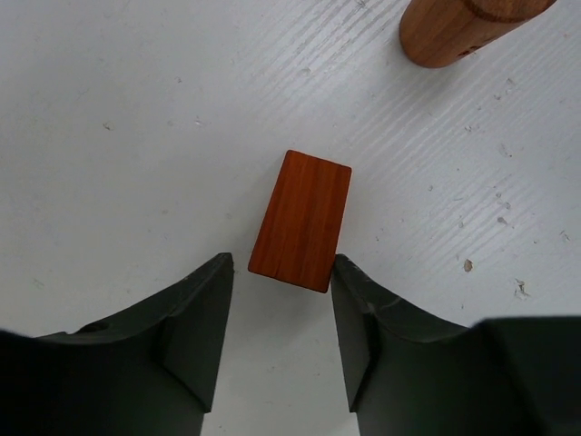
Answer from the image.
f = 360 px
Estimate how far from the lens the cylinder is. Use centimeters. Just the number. 10.4
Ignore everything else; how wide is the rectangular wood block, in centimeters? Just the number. 2.9
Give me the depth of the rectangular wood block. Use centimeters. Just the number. 13.5
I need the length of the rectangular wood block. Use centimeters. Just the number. 5.1
